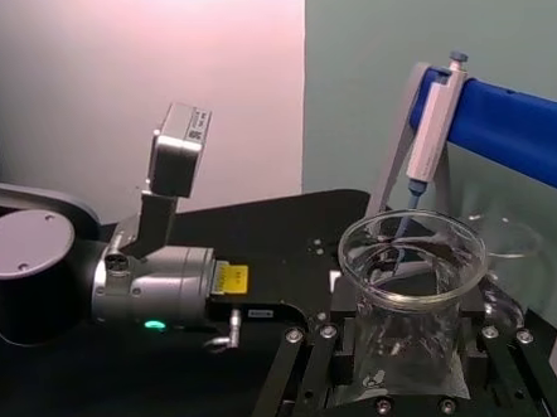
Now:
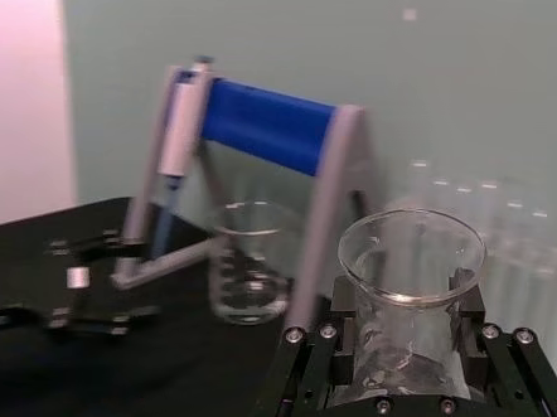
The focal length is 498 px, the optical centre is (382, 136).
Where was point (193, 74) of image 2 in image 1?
[446, 73]
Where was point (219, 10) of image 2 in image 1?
[467, 6]
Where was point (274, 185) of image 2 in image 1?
[512, 201]
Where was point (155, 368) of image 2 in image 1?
hidden
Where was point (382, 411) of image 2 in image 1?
on the gripper
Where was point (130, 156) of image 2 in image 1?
[356, 152]
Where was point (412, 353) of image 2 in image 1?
moved
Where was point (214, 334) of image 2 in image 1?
hidden
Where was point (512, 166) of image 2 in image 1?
out of view
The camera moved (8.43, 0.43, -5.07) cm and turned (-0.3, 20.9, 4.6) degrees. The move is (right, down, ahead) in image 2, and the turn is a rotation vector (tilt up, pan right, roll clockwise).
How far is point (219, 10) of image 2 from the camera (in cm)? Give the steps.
In image 1: (467, 6)
Lens distortion: small
Without the rotation = (467, 6) rotated by (0.3, -20.9, -4.6) degrees = (272, 3)
Disparity in x = 272 - 219 = 53 px
Pixels from centre = 272 - 382 = -110 px
Depth = (focal length × move right - pixels from centre × move ahead) / disparity = (498 × 8.43 - (-110) × (-5.07)) / 53 = (4198.14 - 557.7) / 53 = 3640.44 / 53 = 68.7 cm
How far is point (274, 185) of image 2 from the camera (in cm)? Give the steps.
In image 1: (512, 201)
Lens distortion: small
Without the rotation = (512, 201) rotated by (0.3, -20.9, -4.6) degrees = (332, 193)
Disparity in x = 332 - 274 = 58 px
Pixels from centre = 332 - 382 = -50 px
Depth = (focal length × move right - pixels from centre × move ahead) / disparity = (498 × 8.43 - (-50) × (-5.07)) / 58 = (4198.14 - 253.5) / 58 = 3944.64 / 58 = 68.0 cm
